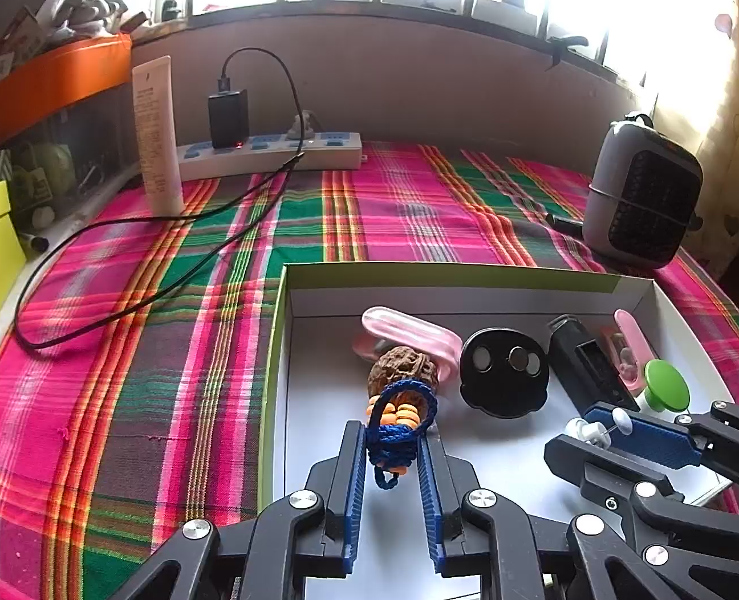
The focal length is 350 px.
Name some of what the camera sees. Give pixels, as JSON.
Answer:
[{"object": "blue cord charm", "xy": [399, 439]}]

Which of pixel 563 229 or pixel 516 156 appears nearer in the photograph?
pixel 563 229

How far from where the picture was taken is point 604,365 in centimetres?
14.5

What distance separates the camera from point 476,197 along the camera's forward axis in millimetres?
337

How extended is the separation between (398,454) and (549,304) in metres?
0.14

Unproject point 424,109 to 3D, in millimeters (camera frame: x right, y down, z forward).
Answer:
(79, -297, 481)

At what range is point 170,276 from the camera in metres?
0.21

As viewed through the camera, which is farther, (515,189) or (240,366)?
(515,189)

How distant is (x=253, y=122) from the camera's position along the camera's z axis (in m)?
0.46

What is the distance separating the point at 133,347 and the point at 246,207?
6.51 inches

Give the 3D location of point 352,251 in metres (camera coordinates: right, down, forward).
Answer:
(-0.012, -0.033, 0.238)

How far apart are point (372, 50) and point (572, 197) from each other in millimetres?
348

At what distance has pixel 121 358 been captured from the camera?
0.523 feet

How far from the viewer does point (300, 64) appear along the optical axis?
419 mm

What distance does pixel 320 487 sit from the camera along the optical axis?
81mm

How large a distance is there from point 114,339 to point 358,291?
149mm

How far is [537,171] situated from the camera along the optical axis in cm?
45.9

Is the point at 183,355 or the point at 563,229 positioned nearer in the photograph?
the point at 183,355
